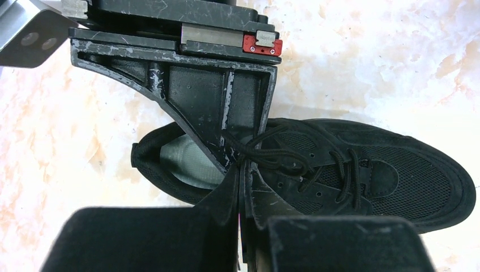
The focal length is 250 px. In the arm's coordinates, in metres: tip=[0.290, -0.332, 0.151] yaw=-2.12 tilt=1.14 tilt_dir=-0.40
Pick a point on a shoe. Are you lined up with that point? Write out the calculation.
Shoe: pixel (342, 167)
Going straight down, the gripper lands at: (278, 181)
Gap right in the image ≈ 0.062 m
Gap up in the image ≈ 0.005 m
Image right, in the arm's axes = (cos(yaw), sin(yaw)) = (cos(-2.12), sin(-2.12)) = (-0.522, -0.853)
Image up, in the arm's axes = (-sin(yaw), cos(yaw)) = (0.853, -0.522)
Move = gap right × image right + gap up × image up = 0.062 × (-0.522, -0.853) + 0.005 × (0.853, -0.522) = (-0.028, -0.055) m
Goal = tip + move = (0.290, -0.332) + (-0.028, -0.055) = (0.262, -0.387) m
Length of the move = √((-0.028)² + (-0.055)²) = 0.062 m
Lined up (within 0.02 m)? 0.062 ≥ 0.02, so no
